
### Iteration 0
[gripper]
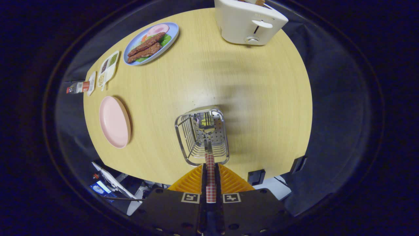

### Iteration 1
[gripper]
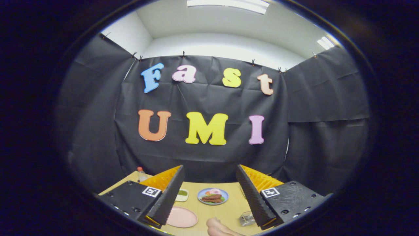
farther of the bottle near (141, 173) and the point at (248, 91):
The point at (248, 91)
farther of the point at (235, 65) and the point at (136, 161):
The point at (235, 65)
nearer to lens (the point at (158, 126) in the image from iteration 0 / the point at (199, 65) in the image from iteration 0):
The point at (199, 65) in the image from iteration 0
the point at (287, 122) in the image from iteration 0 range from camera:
246 mm
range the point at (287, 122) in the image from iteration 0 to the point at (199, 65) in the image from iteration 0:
291 mm
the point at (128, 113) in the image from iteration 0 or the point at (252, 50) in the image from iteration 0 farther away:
The point at (128, 113) in the image from iteration 0
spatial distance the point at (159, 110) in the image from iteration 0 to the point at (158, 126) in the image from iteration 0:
53 mm
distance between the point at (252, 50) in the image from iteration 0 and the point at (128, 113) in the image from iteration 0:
425 mm
